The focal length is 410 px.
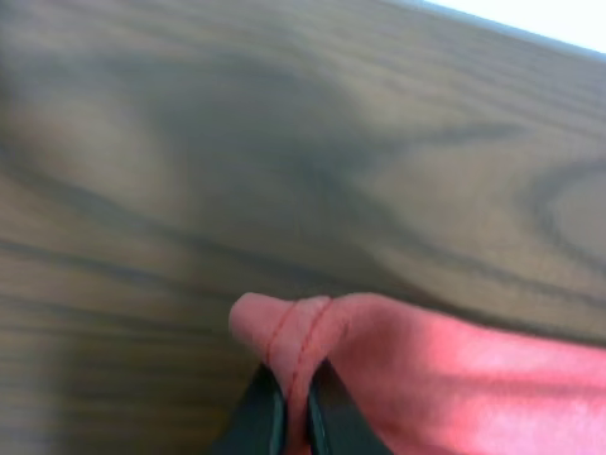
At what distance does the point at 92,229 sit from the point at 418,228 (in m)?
0.108

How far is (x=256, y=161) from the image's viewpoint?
0.141m

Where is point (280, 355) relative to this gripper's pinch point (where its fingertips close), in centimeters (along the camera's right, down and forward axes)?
(-0.3, -0.4, 0.1)

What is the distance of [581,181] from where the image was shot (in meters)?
0.183

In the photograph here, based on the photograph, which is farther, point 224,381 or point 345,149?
point 345,149

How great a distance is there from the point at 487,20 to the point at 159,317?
0.675 feet

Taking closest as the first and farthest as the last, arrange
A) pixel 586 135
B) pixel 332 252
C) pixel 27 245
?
pixel 27 245 → pixel 332 252 → pixel 586 135

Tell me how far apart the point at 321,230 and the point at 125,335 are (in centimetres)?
6.7

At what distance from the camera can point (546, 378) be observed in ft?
0.453

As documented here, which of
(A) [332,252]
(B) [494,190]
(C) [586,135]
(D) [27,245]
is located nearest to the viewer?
(D) [27,245]

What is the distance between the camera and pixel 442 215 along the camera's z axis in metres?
0.155

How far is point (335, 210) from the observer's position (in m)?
0.143

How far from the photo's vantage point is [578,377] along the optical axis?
142 millimetres

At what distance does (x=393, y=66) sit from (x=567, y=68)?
10.3 cm

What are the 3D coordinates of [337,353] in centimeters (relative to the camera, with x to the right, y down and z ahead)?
(1.0, 3.7, 12.0)

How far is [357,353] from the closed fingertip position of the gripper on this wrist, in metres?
0.034

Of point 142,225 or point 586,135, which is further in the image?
point 586,135

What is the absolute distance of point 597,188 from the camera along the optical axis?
184mm

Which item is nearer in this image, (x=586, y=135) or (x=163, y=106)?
(x=163, y=106)

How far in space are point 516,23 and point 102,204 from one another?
211 mm

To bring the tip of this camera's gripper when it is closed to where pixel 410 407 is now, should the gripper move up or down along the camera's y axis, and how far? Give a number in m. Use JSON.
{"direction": "down", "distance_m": 0.020}

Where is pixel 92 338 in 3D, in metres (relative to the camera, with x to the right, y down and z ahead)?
(-0.056, 0.029, 0.108)

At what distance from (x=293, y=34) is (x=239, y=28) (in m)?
0.022

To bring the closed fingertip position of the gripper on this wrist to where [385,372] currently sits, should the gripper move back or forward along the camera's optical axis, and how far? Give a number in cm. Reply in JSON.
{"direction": "forward", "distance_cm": 2.9}

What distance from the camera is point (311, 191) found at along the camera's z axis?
142mm

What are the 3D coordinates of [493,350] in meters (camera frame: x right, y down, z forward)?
(0.063, 0.041, 0.137)

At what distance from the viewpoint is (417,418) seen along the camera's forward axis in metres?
0.123
